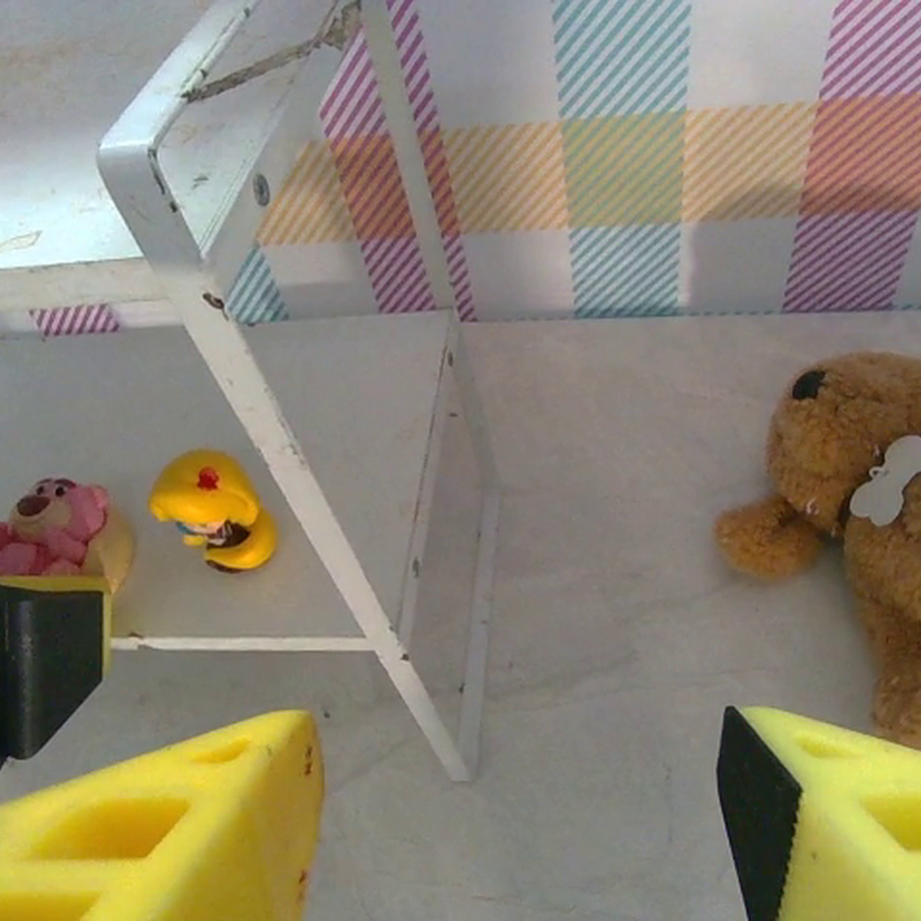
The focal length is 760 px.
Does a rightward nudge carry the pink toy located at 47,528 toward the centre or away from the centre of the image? toward the centre
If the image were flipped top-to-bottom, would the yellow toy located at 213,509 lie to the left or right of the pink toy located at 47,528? right
